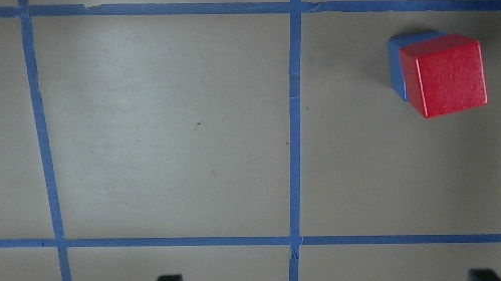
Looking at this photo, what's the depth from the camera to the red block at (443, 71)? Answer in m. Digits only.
0.34
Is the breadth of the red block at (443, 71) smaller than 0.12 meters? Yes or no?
Yes.
